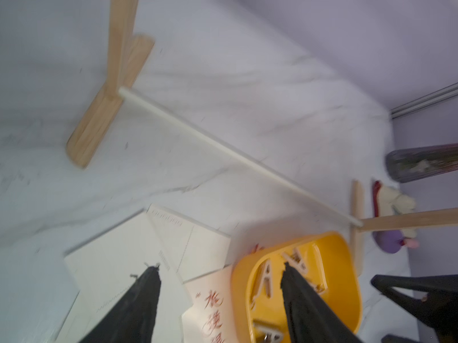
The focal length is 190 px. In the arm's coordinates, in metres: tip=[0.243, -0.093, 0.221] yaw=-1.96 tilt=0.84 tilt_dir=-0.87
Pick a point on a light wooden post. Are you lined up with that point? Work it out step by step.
Light wooden post: at (78, 147)
Going straight down, the gripper lands at: (157, 242)
Error right in the picture ≈ -0.107 m
Error up in the picture ≈ 0.113 m
Picture right, in the arm's axes = (cos(yaw), sin(yaw)) = (cos(-1.96), sin(-1.96)) = (-0.379, -0.925)
Picture up, in the arm's axes = (-sin(yaw), cos(yaw)) = (0.925, -0.379)
Move = error right * picture right + error up * picture up = -0.107 * (-0.379, -0.925) + 0.113 * (0.925, -0.379) = (0.145, 0.056) m
New position = tip + move = (0.243, -0.093) + (0.145, 0.056) = (0.388, -0.037) m
Distance to move = sqrt(0.145^2 + 0.056^2) = 0.155 m
Lined up (within 0.02 m)? 0.155 >= 0.02, so no
